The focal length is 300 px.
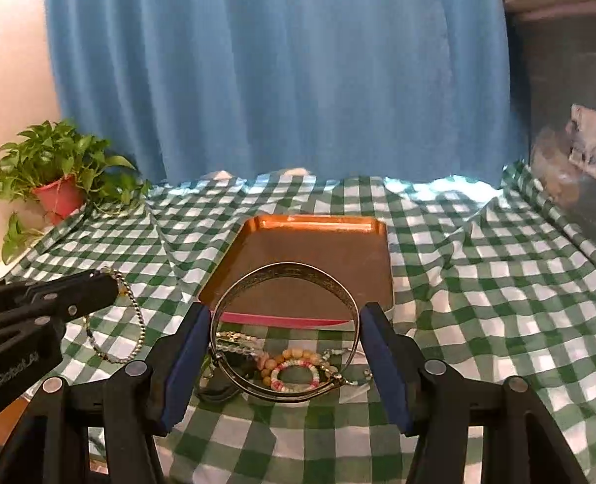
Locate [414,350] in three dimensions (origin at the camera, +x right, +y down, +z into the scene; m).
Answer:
(0.035, 0.033, 0.083)

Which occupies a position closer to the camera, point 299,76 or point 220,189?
point 299,76

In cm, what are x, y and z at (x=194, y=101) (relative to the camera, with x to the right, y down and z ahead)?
(-26.3, -35.8, 68.1)

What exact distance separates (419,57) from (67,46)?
39.04 inches

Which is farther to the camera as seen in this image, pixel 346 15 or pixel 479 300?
pixel 346 15

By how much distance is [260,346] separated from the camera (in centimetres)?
32.7

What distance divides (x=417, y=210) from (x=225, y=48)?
544 millimetres

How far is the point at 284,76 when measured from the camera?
2.041 feet

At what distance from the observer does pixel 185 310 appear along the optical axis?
38.0 centimetres

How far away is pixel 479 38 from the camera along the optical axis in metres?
0.431

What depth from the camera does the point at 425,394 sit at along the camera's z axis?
0.220 ft

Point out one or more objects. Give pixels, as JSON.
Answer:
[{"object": "silver metal bangle", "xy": [287, 268]}]

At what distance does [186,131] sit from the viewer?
708 mm

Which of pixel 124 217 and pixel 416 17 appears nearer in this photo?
pixel 416 17

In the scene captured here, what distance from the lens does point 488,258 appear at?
16.17 inches

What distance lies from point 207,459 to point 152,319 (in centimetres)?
21.1

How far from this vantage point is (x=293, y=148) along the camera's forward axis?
0.724 meters

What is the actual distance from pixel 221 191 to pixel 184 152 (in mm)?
149
